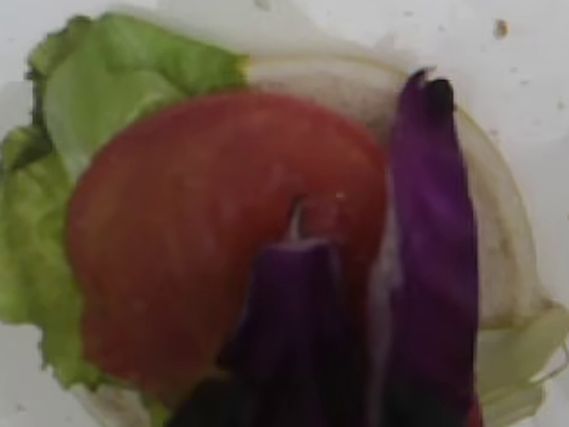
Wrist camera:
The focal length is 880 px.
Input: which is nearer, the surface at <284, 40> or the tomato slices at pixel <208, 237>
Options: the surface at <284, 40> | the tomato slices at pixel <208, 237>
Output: the tomato slices at pixel <208, 237>
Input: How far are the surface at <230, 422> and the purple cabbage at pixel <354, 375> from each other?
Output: 0.029 metres.
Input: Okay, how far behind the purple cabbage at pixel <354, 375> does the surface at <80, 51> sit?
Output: 0.021 metres.
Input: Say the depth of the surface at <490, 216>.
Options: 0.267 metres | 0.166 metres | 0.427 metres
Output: 0.166 metres
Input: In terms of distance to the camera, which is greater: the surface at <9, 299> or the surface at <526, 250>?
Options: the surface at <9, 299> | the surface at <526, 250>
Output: the surface at <526, 250>
